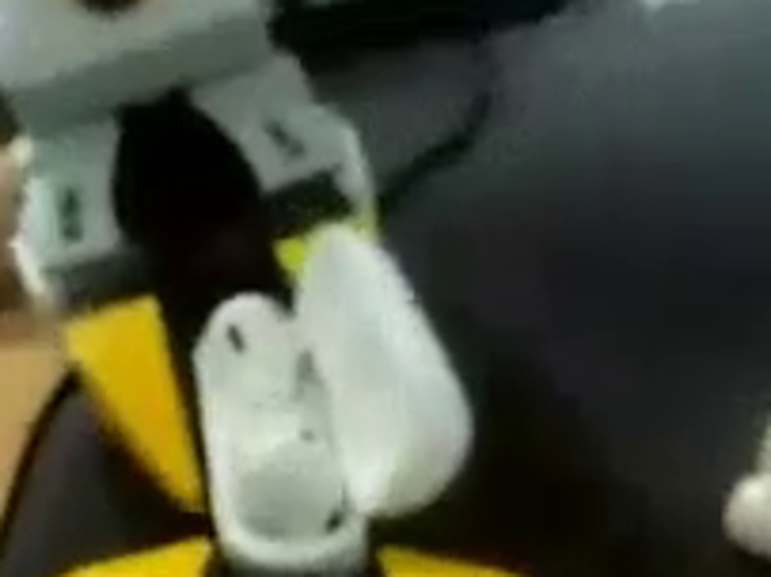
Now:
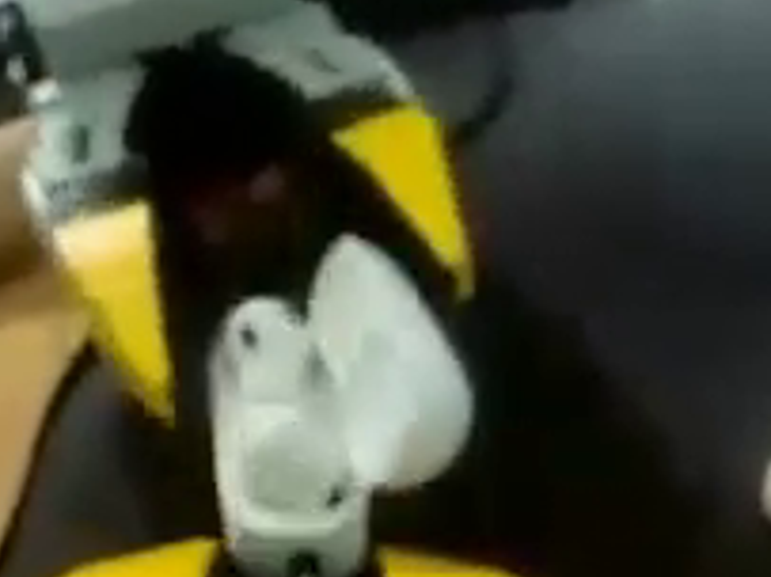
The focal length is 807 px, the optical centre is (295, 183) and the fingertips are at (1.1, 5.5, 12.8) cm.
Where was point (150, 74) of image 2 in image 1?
[123, 127]
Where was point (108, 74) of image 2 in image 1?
[82, 128]
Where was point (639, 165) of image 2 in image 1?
[616, 181]
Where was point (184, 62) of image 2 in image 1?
[157, 116]
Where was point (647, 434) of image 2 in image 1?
[614, 458]
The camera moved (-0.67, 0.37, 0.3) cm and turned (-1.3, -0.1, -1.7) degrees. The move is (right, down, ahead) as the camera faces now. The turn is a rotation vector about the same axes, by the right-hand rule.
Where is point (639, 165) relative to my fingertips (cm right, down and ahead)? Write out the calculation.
Match in image 1: (616, 181)
Lens distortion: too large to triangulate
Estimated depth ≈ 27.2 cm
Right of the camera ≈ 12.4 cm
Down from the camera ≈ -0.7 cm
From the fingertips = (right, down, depth) - fingertips = (12.4, -0.7, 27.2) - (1.1, 5.5, 12.8) = (11.3, -6.2, 14.4) cm
Would the fingertips close on that exact spot? no
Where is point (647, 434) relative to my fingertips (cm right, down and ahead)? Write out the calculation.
Match in image 1: (614, 458)
Lens distortion: too large to triangulate
Estimated depth ≈ 14.0 cm
Right of the camera ≈ 6.8 cm
Down from the camera ≈ 4.9 cm
From the fingertips = (right, down, depth) - fingertips = (6.8, 4.9, 14.0) - (1.1, 5.5, 12.8) = (5.7, -0.6, 1.2) cm
Would the fingertips close on that exact spot? no
